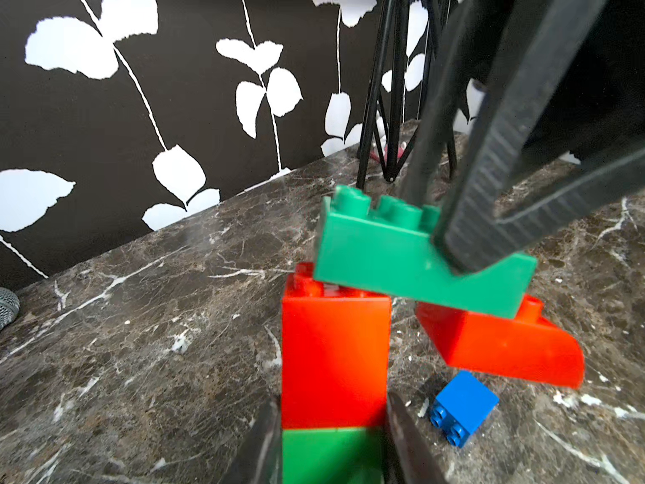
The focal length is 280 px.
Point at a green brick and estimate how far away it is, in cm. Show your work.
Pixel: (377, 253)
Endpoints: (415, 299), (434, 207)
Span in the image = √((434 - 415)² + (299 - 207)²) = 94 px
Physical span ≈ 2.6 cm
Depth = focal length × physical span / span in the image = 280 × 2.6 / 94 = 7.7 cm
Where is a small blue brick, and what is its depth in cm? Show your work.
Pixel: (466, 401)
Endpoints: (442, 430), (481, 383)
Span in the image = √((481 - 442)² + (430 - 383)²) = 61 px
Physical span ≈ 4.8 cm
Depth = focal length × physical span / span in the image = 280 × 4.8 / 61 = 22.0 cm
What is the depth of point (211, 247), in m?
0.443
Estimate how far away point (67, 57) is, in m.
0.360
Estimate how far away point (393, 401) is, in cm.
8.6
